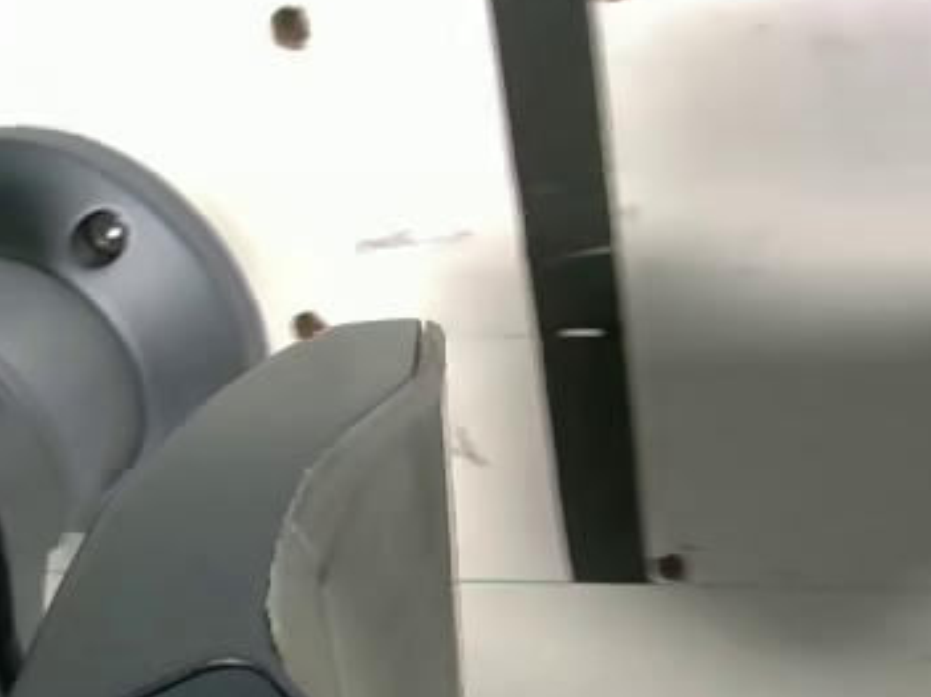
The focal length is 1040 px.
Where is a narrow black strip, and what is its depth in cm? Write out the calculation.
Position in the image: (563, 239)
Edges: (527, 261), (613, 251)
Size in the image = sqrt((613 - 527)**2 + (261 - 251)**2) = 87 px
Real size ~ 1.8 cm
Distance = focal length * real size / size in the image = 1040 * 1.8 / 87 = 21.5 cm
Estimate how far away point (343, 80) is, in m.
0.210
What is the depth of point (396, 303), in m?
0.233
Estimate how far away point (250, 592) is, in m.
0.079
